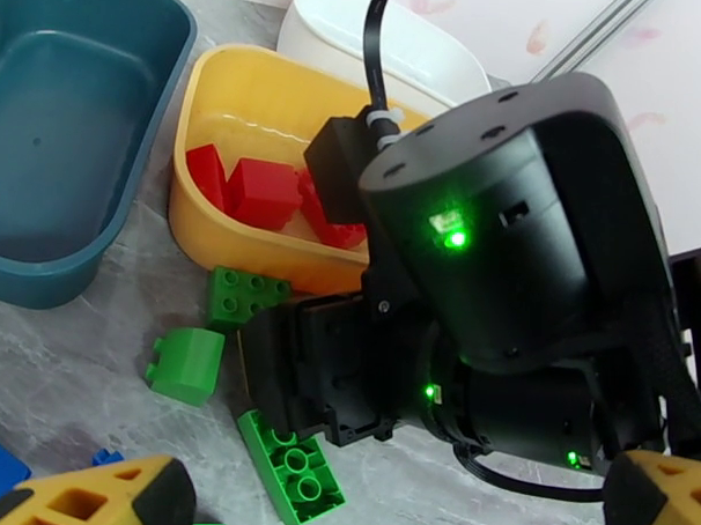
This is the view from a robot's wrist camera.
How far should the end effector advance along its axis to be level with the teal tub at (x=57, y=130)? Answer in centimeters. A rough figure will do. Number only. 20
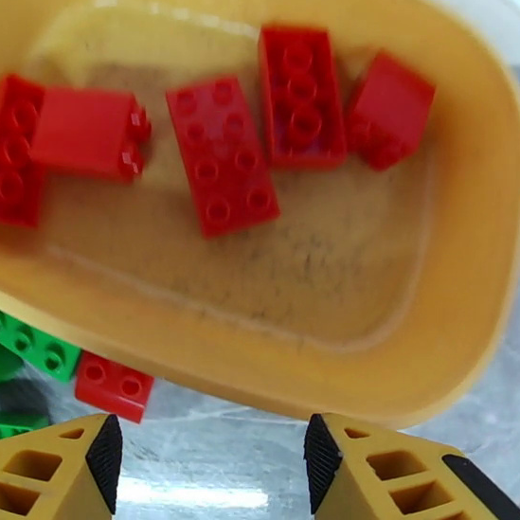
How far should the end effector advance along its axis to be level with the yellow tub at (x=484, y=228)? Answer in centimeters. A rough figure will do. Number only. 6
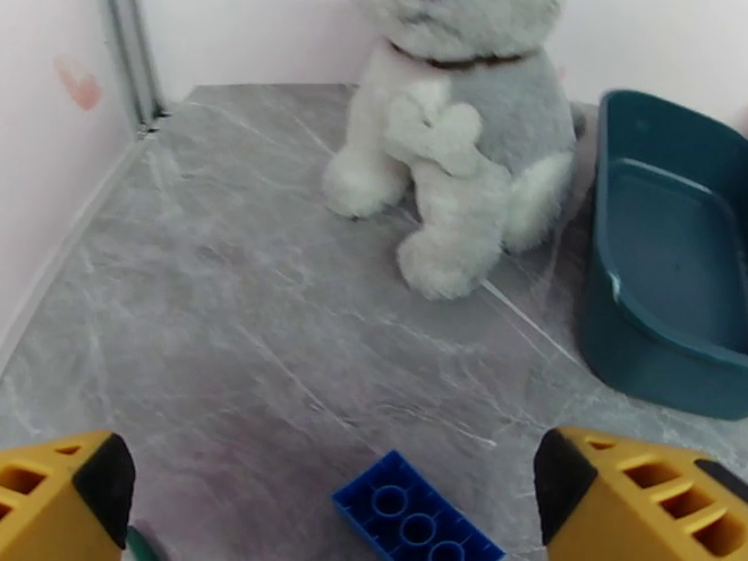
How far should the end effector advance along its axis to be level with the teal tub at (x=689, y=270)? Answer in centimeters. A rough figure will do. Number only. 15
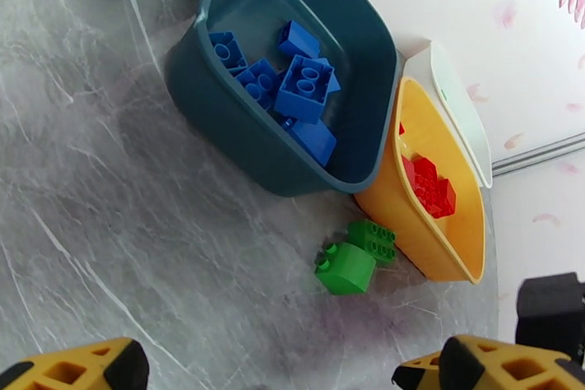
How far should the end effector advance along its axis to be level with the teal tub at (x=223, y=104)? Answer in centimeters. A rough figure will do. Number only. 12
